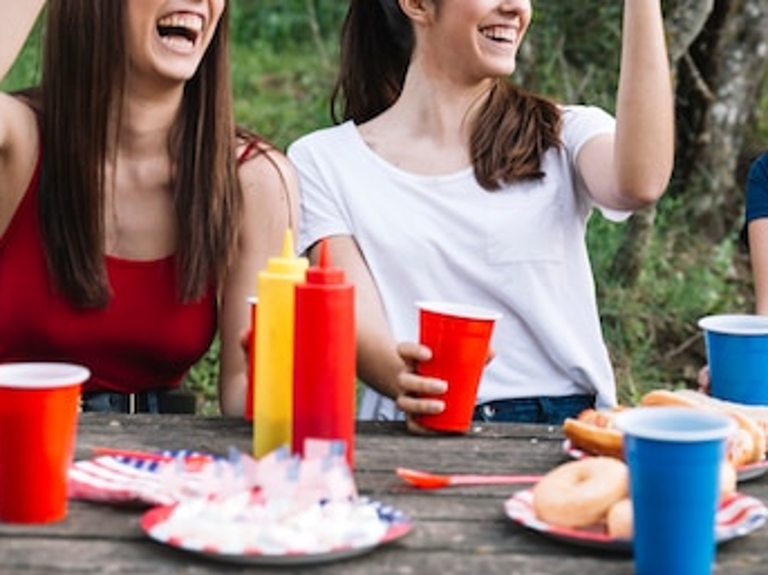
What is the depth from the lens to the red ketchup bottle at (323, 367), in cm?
190.5
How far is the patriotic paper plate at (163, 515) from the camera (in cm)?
168.7
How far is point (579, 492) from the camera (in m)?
1.787
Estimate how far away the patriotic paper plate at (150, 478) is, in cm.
190.3
